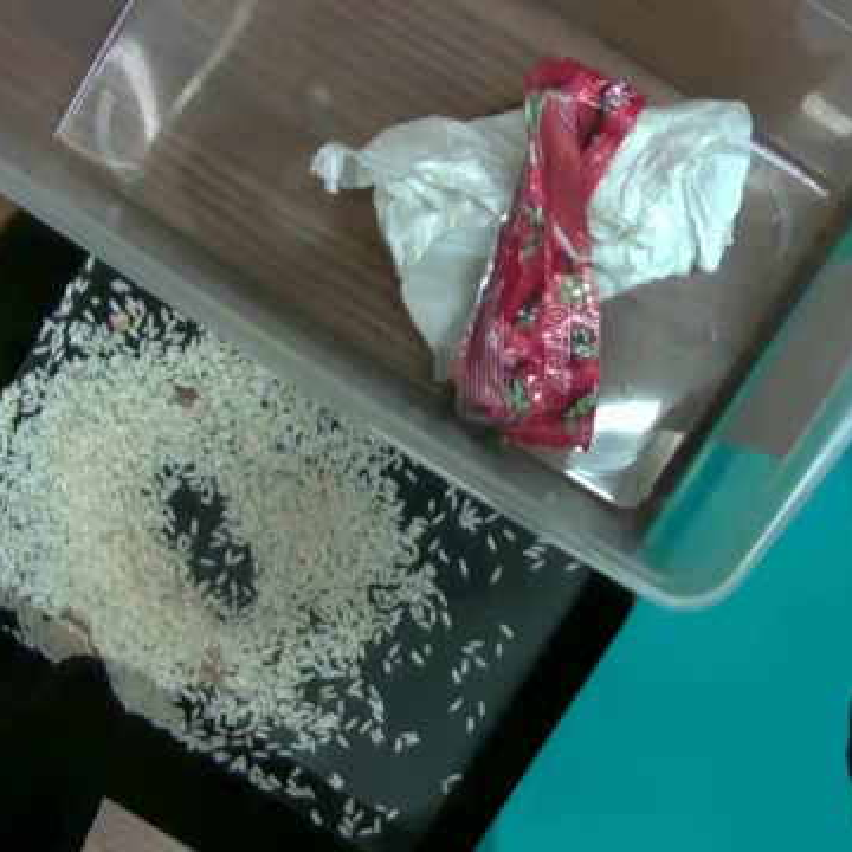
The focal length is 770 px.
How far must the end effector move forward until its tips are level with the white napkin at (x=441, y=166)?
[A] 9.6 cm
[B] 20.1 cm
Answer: [B]
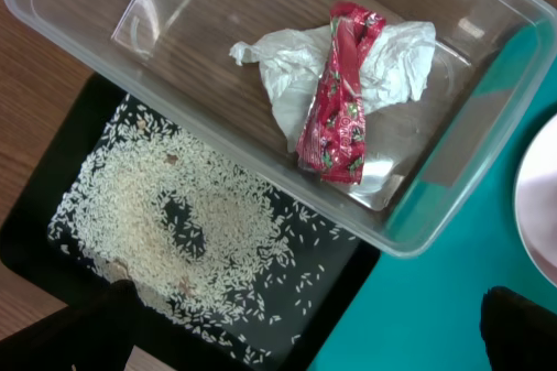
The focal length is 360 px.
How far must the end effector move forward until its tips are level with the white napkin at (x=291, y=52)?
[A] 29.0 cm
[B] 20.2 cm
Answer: [B]
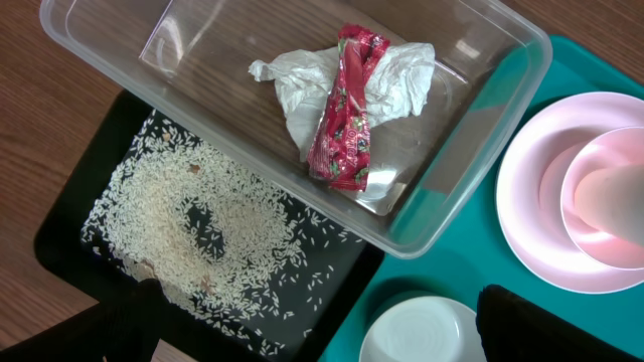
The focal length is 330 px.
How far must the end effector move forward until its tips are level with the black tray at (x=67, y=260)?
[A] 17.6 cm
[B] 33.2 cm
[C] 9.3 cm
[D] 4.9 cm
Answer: [A]
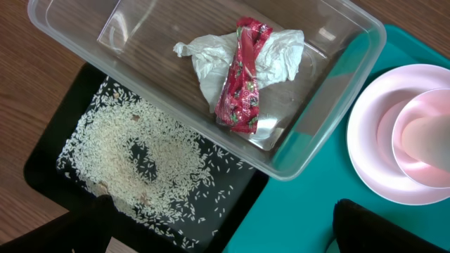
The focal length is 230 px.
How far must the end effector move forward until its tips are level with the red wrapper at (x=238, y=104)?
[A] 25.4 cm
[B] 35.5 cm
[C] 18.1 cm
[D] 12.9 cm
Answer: [C]
